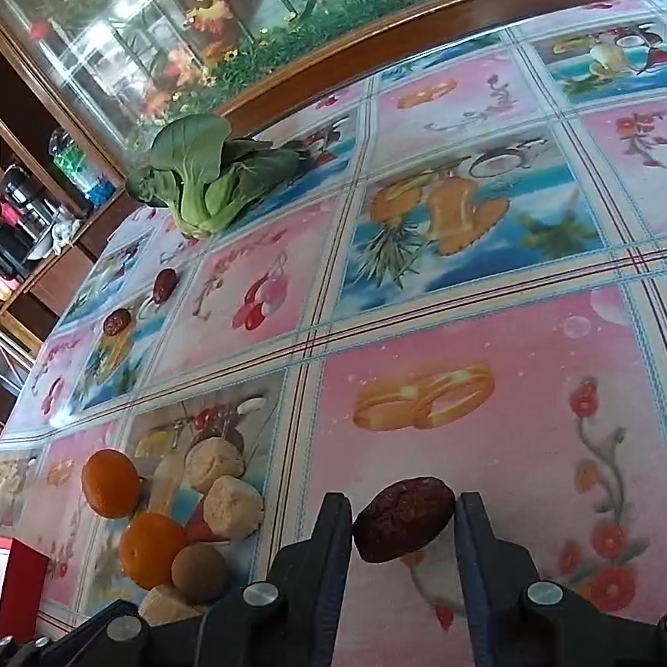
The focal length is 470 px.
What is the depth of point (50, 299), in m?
1.364
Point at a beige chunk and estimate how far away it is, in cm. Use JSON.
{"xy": [233, 507], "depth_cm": 16.0}
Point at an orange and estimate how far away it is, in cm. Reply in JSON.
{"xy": [150, 543], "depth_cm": 15.4}
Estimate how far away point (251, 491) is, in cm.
16.9
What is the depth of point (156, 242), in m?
0.451
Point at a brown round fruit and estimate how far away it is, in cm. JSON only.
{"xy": [409, 513], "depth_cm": 11.9}
